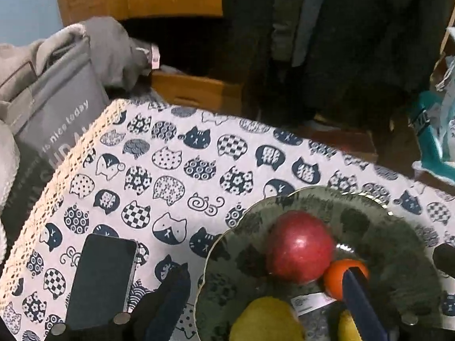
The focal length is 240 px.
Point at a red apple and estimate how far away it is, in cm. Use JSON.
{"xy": [300, 247], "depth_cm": 19.9}
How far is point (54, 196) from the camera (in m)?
0.243
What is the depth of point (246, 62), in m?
0.455
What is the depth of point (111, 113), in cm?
32.1
